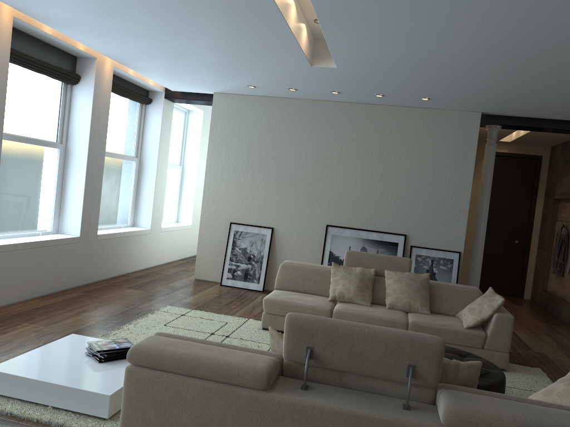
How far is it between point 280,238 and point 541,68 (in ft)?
13.9

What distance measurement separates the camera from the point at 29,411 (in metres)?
3.08

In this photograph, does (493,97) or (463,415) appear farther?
(493,97)

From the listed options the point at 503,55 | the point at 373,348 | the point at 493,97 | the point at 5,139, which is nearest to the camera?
the point at 373,348

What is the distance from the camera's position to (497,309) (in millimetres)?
4963

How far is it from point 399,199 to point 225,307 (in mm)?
2969

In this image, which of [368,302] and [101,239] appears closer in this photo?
[368,302]

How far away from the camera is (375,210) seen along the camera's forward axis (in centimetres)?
732

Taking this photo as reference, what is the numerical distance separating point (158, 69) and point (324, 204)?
3036 mm

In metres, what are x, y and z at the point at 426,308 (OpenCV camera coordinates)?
(1.56, 1.05, 5.44)

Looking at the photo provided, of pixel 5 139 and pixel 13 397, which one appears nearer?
pixel 13 397

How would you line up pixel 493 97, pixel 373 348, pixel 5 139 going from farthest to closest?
1. pixel 493 97
2. pixel 5 139
3. pixel 373 348

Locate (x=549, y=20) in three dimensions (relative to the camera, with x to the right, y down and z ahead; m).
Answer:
(1.90, -1.39, 3.55)

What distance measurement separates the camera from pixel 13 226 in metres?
5.73

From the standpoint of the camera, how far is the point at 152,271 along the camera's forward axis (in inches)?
324

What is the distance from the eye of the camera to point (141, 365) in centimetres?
250

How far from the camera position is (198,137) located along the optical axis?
33.0ft

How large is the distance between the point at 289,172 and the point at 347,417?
553 centimetres

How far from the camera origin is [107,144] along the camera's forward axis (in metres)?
7.46

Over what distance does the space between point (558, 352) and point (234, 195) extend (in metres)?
4.89

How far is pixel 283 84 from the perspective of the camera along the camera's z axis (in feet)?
21.9

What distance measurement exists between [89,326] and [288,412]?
327cm

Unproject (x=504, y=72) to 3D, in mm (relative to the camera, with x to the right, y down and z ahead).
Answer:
(2195, -1416, 4933)
